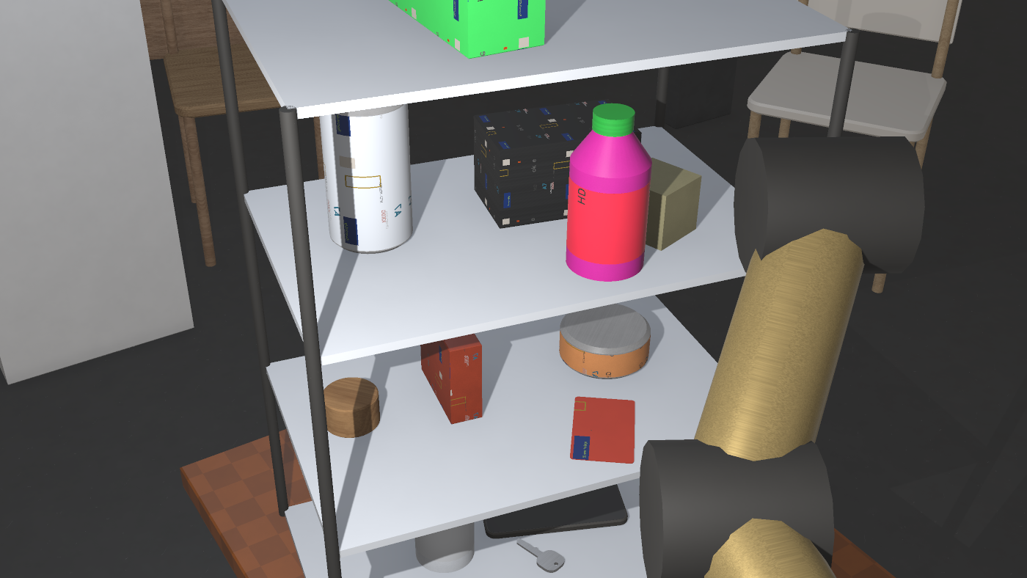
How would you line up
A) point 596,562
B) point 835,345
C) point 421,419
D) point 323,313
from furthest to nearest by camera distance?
1. point 596,562
2. point 421,419
3. point 323,313
4. point 835,345

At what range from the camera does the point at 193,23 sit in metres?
4.331

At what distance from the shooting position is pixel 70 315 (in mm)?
2632

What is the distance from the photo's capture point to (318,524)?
1.153m

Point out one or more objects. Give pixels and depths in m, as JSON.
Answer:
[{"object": "box", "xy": [455, 375], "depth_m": 0.976}, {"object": "card", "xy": [603, 430], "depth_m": 0.997}]

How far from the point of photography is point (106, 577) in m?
2.136

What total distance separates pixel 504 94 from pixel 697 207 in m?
3.246

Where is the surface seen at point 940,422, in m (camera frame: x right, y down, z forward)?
(0.950, 0.296, 2.553)

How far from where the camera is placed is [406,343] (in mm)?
797

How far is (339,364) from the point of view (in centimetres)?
107.7

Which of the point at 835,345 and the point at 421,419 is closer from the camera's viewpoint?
the point at 835,345

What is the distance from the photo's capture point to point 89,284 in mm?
2622

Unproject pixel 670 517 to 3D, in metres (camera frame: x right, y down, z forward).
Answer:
(0.077, 0.111, 0.560)

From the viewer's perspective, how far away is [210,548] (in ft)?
7.225

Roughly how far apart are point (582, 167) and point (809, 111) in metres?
2.175

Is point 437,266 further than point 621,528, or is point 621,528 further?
point 621,528

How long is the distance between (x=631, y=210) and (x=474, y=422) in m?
0.272

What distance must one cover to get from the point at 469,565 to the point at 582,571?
0.357ft
